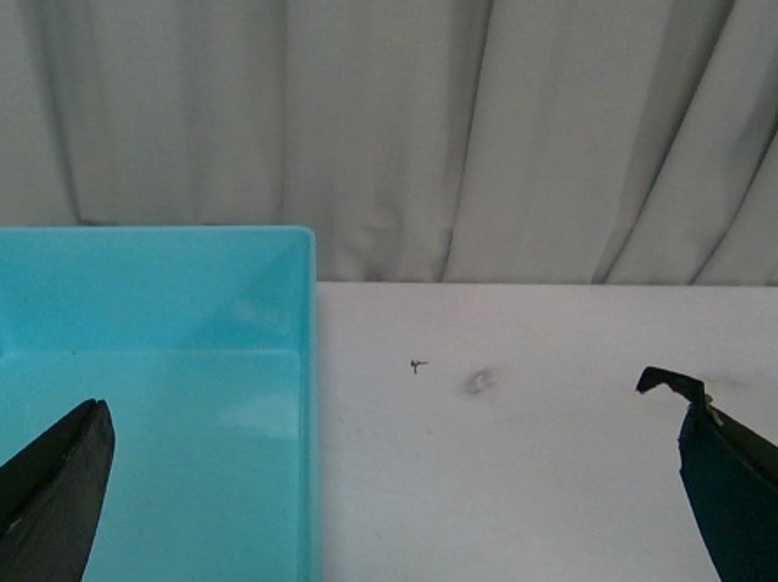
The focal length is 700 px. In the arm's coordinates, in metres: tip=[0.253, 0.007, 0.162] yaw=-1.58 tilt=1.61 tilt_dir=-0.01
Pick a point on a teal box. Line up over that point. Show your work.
Teal box: at (200, 336)
Where the gripper would land: below the picture
Gap right in the picture ≈ -0.092 m
Gap up in the picture ≈ 0.350 m
Picture right, in the arm's axes = (cos(yaw), sin(yaw)) = (cos(-1.58), sin(-1.58)) = (-0.009, -1.000)
Picture up, in the arm's axes = (-sin(yaw), cos(yaw)) = (1.000, -0.009)
Move = gap right × picture right + gap up × picture up = -0.092 × (-0.009, -1.000) + 0.350 × (1.000, -0.009) = (0.351, 0.089) m
Goal = tip + move = (0.253, 0.007) + (0.351, 0.089) = (0.604, 0.096) m
Distance to move = √(0.351² + 0.089²) = 0.362 m
Already lined up (within 0.02 m)? 0.362 ≥ 0.02, so no
